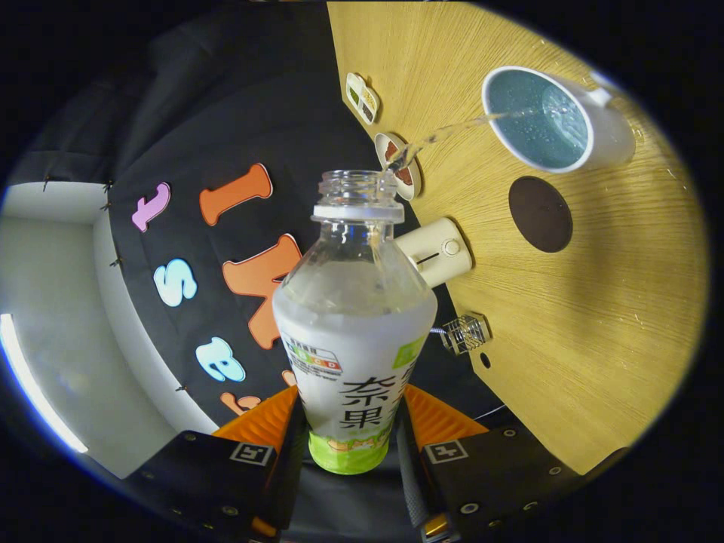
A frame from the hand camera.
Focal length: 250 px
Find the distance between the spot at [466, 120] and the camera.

22.8 cm

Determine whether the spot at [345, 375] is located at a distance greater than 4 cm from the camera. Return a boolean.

True

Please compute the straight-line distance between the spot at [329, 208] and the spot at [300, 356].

5.9 cm

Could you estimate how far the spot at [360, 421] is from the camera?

9.2 cm

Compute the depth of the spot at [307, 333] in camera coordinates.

7.2 cm

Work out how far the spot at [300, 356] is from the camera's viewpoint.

8.0 cm

